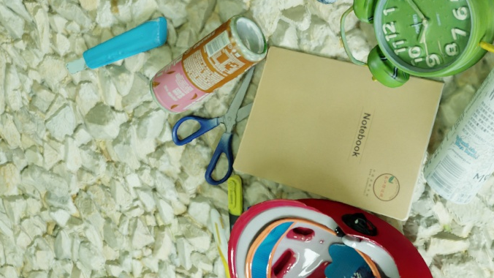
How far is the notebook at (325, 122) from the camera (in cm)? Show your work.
Edges: (252, 105), (426, 153)
Real size ≈ 19.3 cm
Size in the image = √((426 - 252)² + (153 - 105)²) = 180 px
Focal length ≈ 670 px
Distance = focal length · real size / size in the image = 670 · 19.3 / 180 = 71.8 cm
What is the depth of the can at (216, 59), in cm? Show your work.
Edges: (156, 100), (260, 28)
Real size ≈ 14.6 cm
Size in the image = √((260 - 156)² + (100 - 28)²) = 126 px
Distance = focal length · real size / size in the image = 670 · 14.6 / 126 = 77.6 cm
